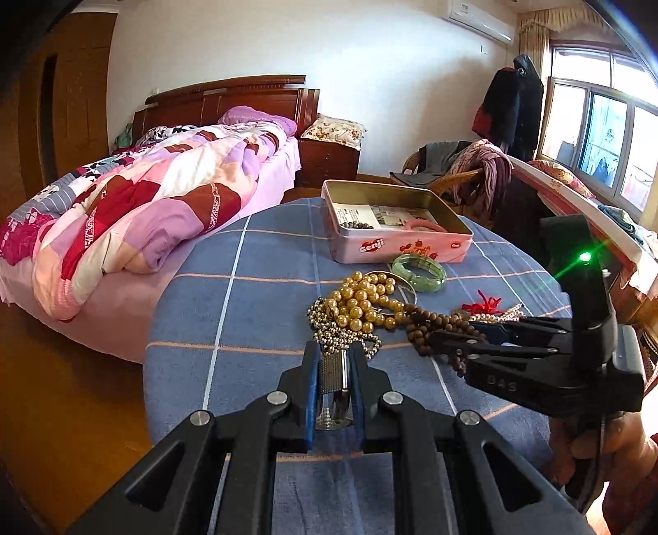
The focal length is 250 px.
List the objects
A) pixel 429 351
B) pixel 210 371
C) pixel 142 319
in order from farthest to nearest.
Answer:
pixel 142 319 > pixel 429 351 > pixel 210 371

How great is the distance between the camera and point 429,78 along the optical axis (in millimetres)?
1738

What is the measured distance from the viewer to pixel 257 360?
0.604 ft

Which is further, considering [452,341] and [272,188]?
[272,188]

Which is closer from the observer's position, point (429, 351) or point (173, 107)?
point (429, 351)

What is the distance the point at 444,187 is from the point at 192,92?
2.471 meters

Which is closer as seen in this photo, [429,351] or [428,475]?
[428,475]

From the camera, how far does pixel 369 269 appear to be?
0.300 meters

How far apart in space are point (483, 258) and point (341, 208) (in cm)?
24.6

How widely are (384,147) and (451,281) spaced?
7.950ft

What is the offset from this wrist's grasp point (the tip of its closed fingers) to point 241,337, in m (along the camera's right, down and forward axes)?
(-0.075, 0.010, 0.068)

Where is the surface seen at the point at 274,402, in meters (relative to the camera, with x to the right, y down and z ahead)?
(-0.018, 0.037, 0.072)

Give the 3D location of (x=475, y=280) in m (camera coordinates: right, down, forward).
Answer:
(0.197, -0.004, 0.306)

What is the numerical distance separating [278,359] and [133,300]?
50.5 cm

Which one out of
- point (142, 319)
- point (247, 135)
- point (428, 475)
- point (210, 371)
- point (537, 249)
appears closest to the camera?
point (428, 475)

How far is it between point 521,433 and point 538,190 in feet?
5.068

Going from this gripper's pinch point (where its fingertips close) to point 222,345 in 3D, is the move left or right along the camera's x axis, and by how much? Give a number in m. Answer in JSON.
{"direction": "left", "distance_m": 0.088}

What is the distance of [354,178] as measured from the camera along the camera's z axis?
6.962 feet

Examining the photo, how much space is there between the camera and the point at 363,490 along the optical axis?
11.5cm

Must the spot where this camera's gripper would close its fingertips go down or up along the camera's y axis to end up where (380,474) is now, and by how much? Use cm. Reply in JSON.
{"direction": "down", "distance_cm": 8.5}

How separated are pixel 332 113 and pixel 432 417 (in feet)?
8.499

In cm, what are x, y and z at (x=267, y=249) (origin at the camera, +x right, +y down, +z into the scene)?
(-7.8, -4.2, 29.7)

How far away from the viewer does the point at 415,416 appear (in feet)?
0.211

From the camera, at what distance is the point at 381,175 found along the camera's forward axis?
2.450m

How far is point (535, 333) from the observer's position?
0.501 ft

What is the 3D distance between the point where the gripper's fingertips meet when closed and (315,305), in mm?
105

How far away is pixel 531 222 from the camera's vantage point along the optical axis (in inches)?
46.87
